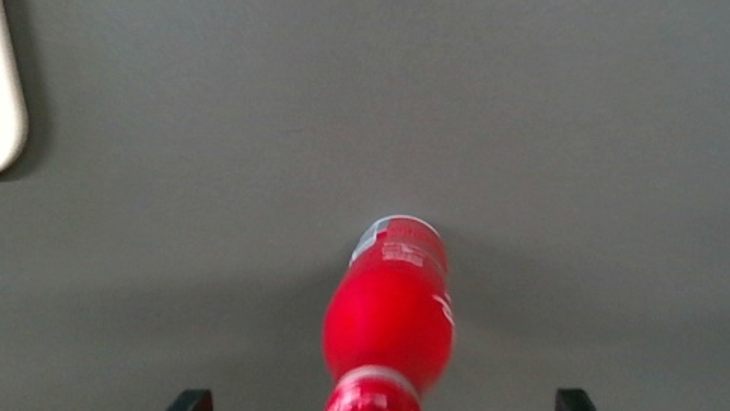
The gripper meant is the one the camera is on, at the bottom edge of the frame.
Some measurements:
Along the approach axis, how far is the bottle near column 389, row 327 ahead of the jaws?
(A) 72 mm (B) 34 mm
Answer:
(B) 34 mm
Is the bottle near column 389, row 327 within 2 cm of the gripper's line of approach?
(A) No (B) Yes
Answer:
(B) Yes
